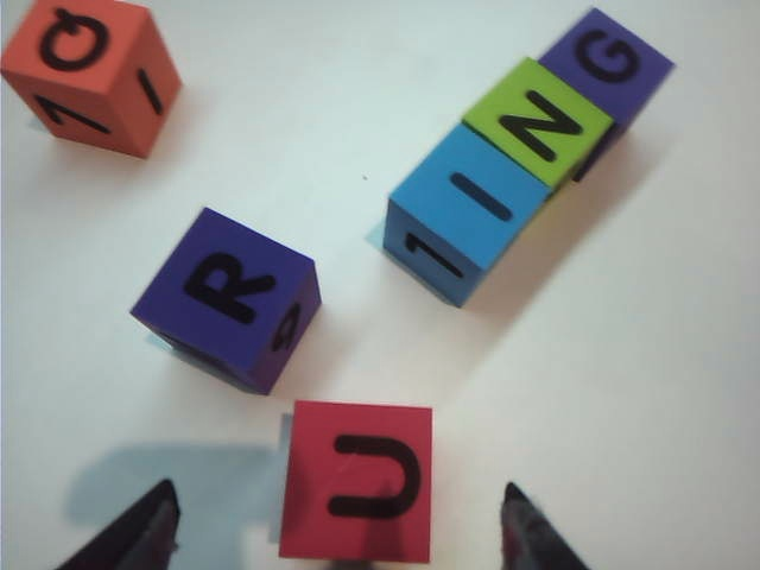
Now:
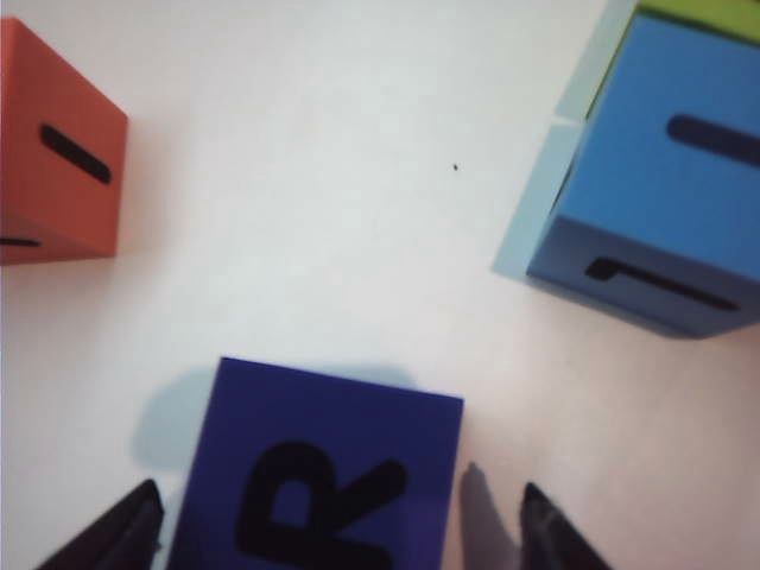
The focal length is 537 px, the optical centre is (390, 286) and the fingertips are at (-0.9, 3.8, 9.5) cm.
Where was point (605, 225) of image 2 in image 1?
[407, 209]
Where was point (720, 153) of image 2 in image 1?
[469, 196]
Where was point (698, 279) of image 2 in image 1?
[444, 252]
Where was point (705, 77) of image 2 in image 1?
[477, 161]
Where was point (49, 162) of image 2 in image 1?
[136, 89]
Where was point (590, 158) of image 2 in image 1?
[413, 178]
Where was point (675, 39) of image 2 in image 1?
[472, 140]
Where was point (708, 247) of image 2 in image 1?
[448, 233]
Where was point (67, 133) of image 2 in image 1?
[149, 78]
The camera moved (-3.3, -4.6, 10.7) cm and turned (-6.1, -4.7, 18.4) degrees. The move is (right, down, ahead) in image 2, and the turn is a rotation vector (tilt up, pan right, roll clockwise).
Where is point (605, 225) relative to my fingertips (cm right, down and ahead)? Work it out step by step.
Same point in image 1: (407, 209)
Lens distortion: small
Corrected for the turn = (407, 209) rotated by (6.1, 4.7, -18.4) degrees = (416, 141)
Shift in x = 416 − 605 = -189 px
Pixels from centre = 416 − 390 = 26 px
Depth = (focal length × move right − pixels from centre × move ahead) ÷ shift = (537 × (-3.3) − 26 × 10.7) ÷ (-189) = (-1772.1 − 278.2) ÷ (-189) = -2050.3 ÷ (-189) = 10.8 cm
Right of the camera = (x − centre x) × depth ÷ focal length = (605 − 390) × 10.8 ÷ 537 = 4.3 cm
Down from the camera = (y − centre y) × depth ÷ focal length = (225 − 286) × 10.8 ÷ 537 = -1.2 cm
From the fingertips = (right, down, depth) − fingertips = (4.3, -1.2, 10.8) − (-0.9, 3.8, 9.5) = (5.2, -5.0, 1.3) cm
Is that point where the fingertips would close? no
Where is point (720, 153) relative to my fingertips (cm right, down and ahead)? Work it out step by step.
Same point in image 1: (469, 196)
Lens distortion: small
Corrected for the turn = (469, 196) rotated by (6.1, 4.7, -18.4) degrees = (473, 107)
Shift in x = 473 − 720 = -247 px
Pixels from centre = 473 − 390 = 83 px
Depth = (focal length × move right − pixels from centre × move ahead) ÷ shift = (537 × (-3.3) − 83 × 10.7) ÷ (-247) = (-1772.1 − 888.1) ÷ (-247) = -2660.2 ÷ (-247) = 10.8 cm
Right of the camera = (x − centre x) × depth ÷ focal length = (720 − 390) × 10.8 ÷ 537 = 6.6 cm
Down from the camera = (y − centre y) × depth ÷ focal length = (153 − 286) × 10.8 ÷ 537 = -2.7 cm
From the fingertips = (right, down, depth) − fingertips = (6.6, -2.7, 10.8) − (-0.9, 3.8, 9.5) = (7.5, -6.5, 1.3) cm
Is that point where the fingertips would close? no
